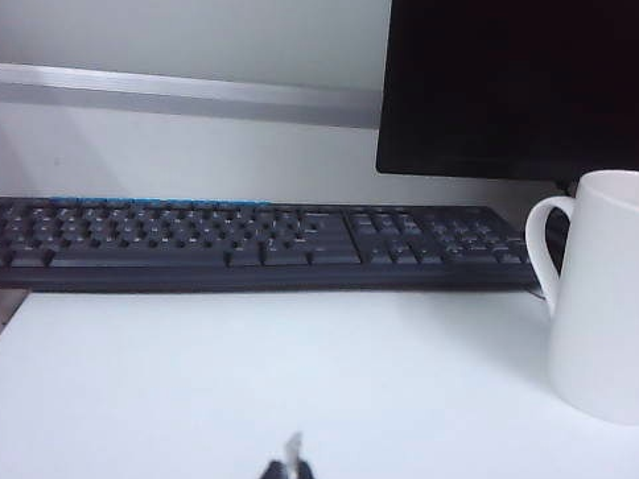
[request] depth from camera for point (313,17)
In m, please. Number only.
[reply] 0.590
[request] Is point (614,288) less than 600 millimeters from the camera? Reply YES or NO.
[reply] YES.
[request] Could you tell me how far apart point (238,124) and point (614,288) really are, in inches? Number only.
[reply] 16.2
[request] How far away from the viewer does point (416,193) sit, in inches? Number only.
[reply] 25.4
